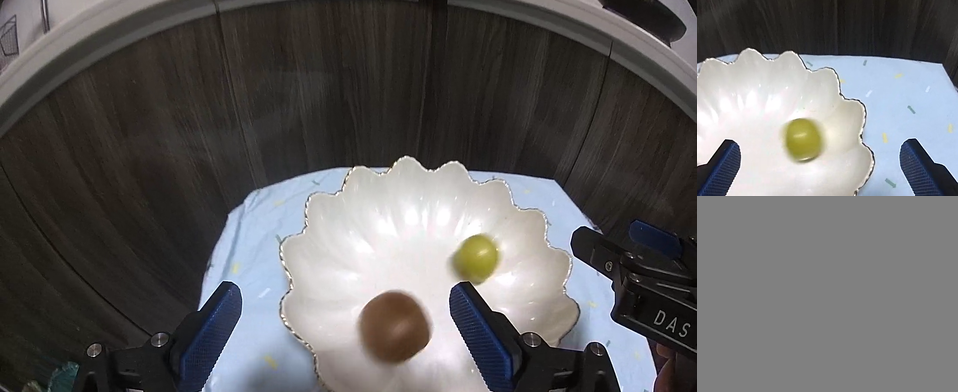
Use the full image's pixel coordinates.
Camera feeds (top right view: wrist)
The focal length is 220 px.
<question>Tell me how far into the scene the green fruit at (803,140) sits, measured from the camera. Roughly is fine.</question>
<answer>24 centimeters.</answer>
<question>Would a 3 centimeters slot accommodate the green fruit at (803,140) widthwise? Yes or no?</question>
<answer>No.</answer>
